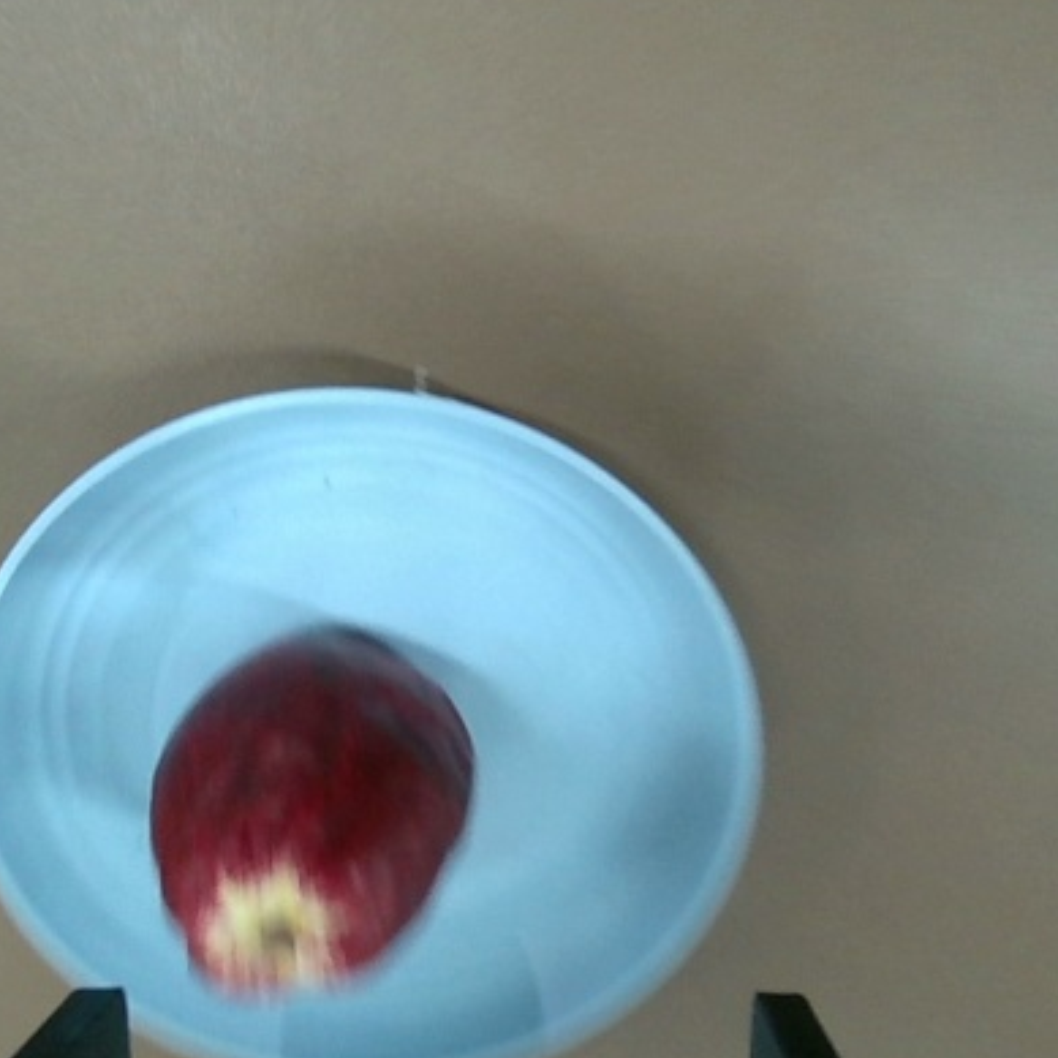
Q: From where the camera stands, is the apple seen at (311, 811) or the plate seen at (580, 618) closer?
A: apple
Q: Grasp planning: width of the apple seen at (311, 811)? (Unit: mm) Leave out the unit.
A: 70
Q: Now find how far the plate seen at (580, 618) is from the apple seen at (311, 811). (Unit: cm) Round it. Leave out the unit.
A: 9
